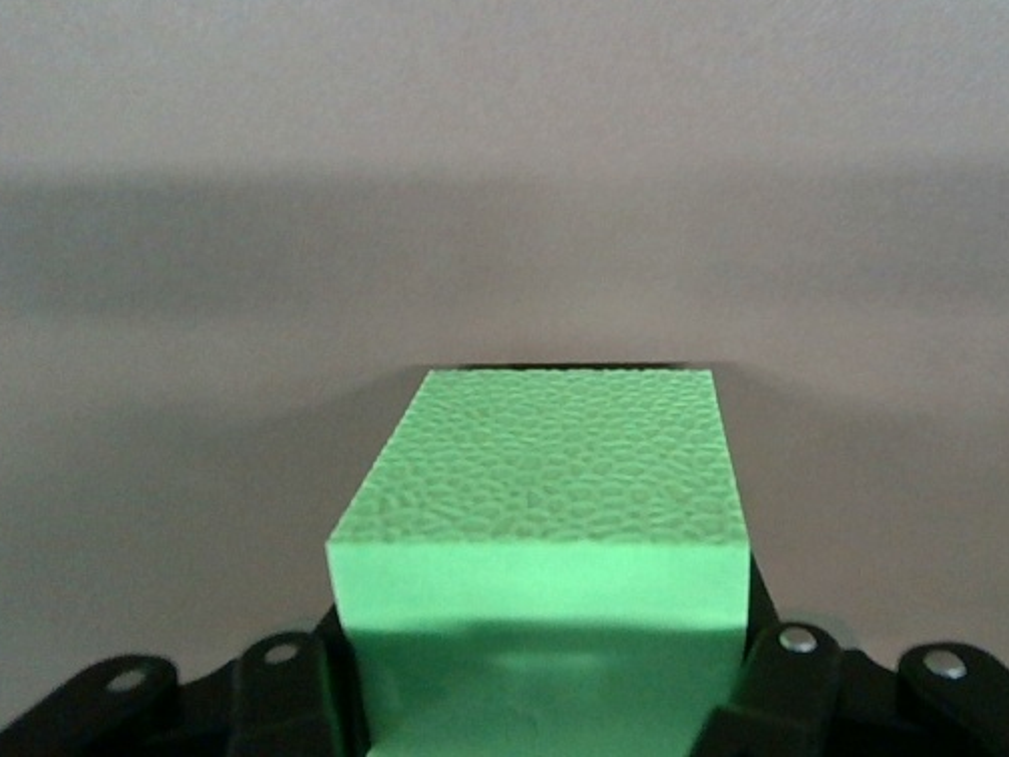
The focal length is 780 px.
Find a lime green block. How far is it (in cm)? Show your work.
Location: (538, 555)
Endpoints: (329, 563), (749, 563)
Apparent size = 749 - 329 = 420 px
Actual size ≈ 5.9 cm
Depth = focal length * actual size / apparent size = 780 * 5.9 / 420 = 11.0 cm
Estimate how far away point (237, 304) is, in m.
0.171
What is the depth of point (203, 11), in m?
0.154
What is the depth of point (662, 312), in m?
0.173
